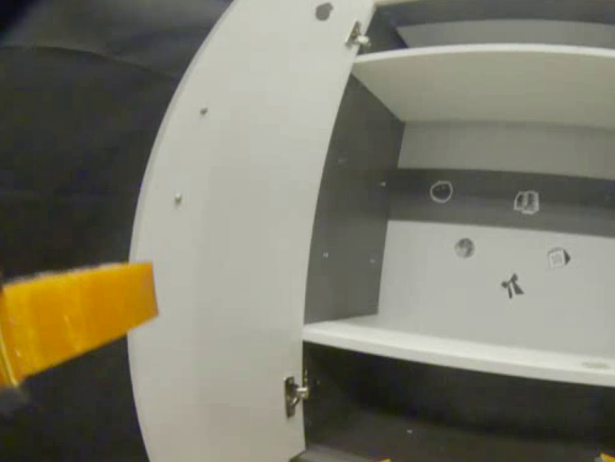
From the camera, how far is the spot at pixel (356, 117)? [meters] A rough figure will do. 0.62m from the camera.
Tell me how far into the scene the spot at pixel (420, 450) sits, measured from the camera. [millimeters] Around 466mm.
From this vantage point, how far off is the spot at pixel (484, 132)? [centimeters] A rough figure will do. Estimated at 69cm.
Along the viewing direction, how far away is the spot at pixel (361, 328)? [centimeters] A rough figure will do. About 55cm.
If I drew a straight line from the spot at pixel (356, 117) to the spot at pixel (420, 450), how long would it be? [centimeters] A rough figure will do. roughly 58cm
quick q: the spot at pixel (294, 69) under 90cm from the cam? Yes
